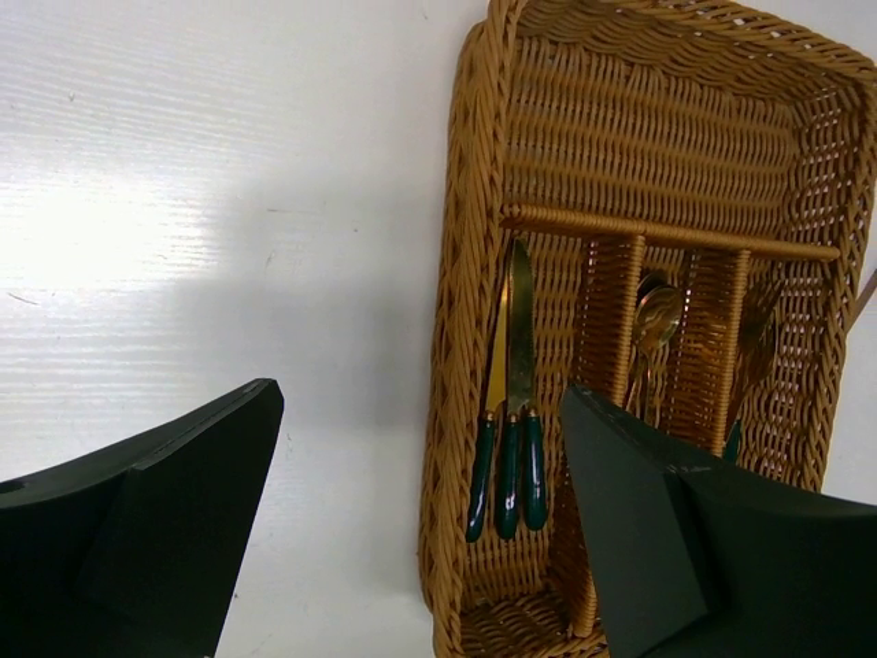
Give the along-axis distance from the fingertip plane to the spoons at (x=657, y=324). About 152 mm.
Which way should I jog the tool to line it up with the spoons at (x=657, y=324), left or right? Right.
